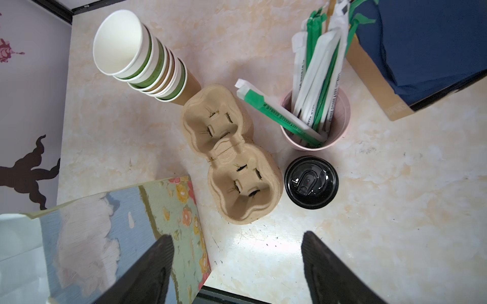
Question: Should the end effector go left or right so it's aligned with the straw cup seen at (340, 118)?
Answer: right

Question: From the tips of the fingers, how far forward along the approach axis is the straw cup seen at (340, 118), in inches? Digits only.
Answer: 7.5

